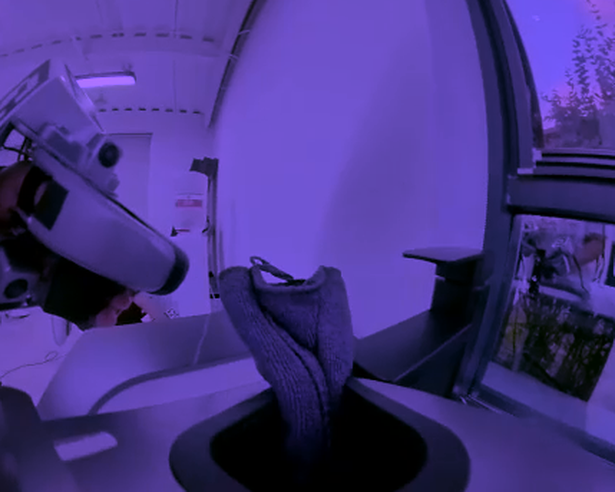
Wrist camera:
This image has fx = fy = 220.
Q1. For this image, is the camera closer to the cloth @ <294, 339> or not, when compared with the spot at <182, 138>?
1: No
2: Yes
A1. 2

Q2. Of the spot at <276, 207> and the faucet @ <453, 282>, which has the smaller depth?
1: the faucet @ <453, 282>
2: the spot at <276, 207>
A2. 1

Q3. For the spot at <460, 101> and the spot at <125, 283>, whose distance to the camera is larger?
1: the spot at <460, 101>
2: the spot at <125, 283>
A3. 1

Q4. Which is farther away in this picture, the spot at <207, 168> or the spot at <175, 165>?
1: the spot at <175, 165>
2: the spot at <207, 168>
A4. 1

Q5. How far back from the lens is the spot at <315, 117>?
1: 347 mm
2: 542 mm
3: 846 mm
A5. 2

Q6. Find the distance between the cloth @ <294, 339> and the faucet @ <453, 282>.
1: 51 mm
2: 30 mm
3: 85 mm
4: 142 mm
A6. 4

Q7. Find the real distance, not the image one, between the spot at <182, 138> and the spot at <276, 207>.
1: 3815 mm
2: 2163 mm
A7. 1

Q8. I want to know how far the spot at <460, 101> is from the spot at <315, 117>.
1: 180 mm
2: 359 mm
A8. 2

